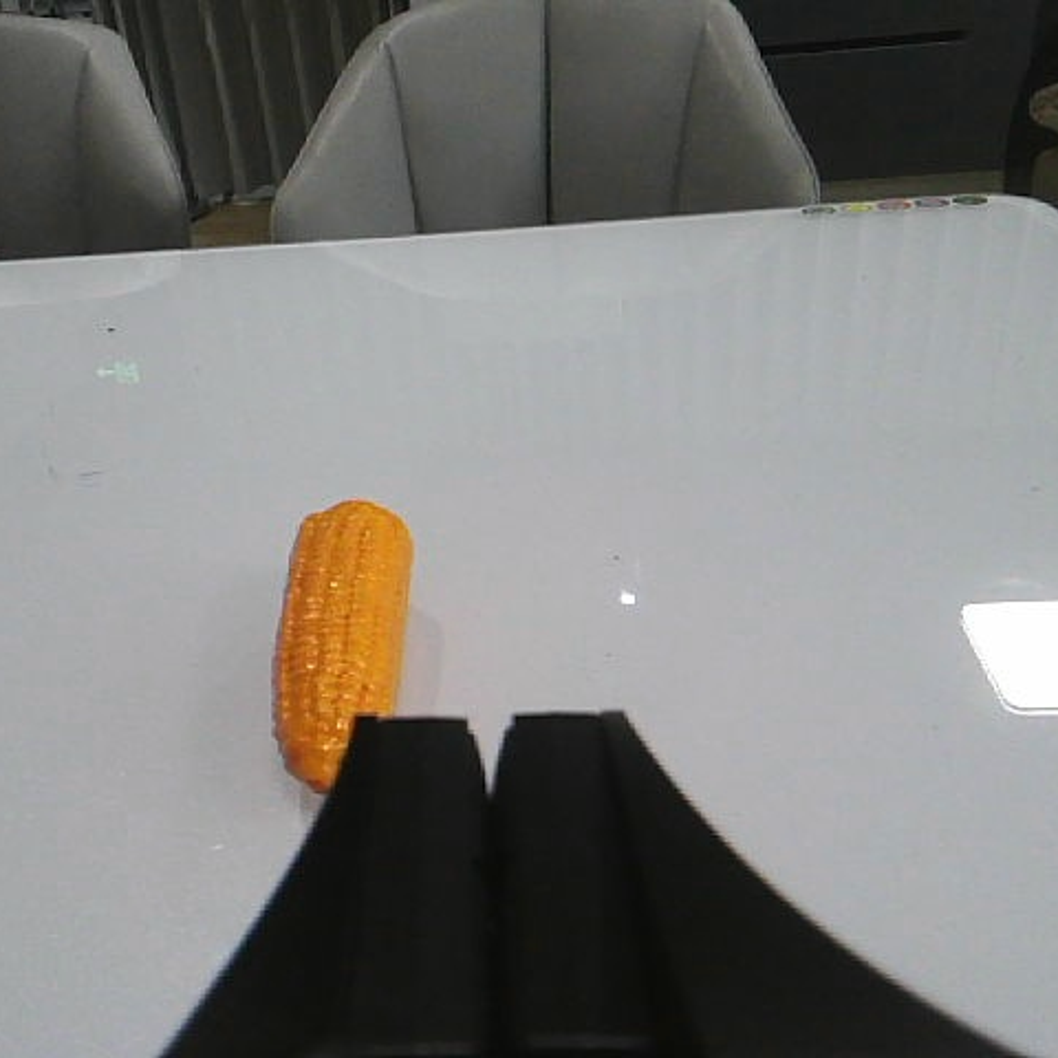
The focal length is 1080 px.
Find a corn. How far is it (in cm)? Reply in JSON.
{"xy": [351, 563], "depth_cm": 39.3}
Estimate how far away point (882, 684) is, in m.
0.37
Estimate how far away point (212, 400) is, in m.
0.63
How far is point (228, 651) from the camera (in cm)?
42.1
